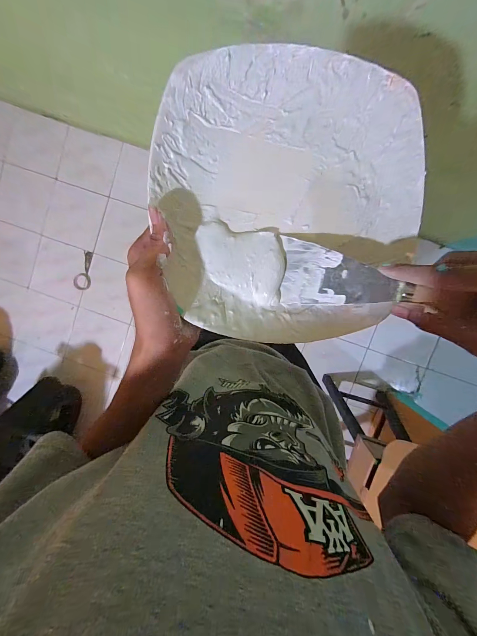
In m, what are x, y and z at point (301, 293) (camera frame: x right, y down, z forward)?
(0.058, -0.022, 0.249)

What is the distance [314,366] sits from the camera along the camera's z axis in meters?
1.38

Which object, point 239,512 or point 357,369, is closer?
point 239,512

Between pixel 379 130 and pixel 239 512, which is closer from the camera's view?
pixel 239 512

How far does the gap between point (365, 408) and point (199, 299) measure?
56.22 inches

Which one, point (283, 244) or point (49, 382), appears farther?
point (49, 382)

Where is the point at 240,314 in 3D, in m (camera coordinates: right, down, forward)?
(0.002, -0.003, 0.252)

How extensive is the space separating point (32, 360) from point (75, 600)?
1.74 meters

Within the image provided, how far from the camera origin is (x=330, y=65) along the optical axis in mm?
220

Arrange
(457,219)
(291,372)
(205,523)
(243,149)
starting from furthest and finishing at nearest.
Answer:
(457,219) > (291,372) > (243,149) > (205,523)

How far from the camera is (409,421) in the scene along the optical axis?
1056mm

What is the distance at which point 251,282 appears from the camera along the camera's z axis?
0.25 meters

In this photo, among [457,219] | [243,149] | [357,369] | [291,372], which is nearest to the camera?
[243,149]

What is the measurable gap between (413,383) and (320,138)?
146.8cm

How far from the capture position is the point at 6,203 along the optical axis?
1.48 meters

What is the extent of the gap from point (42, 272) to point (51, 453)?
1.55 metres

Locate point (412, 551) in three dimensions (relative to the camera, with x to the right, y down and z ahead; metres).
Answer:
(0.164, 0.220, 0.256)

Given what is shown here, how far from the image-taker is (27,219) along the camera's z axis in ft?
4.88

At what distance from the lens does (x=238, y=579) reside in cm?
15.2

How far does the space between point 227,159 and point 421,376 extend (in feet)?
4.93

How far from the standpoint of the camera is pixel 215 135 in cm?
22.9

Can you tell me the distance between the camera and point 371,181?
0.25 m

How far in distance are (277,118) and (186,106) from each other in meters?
0.08
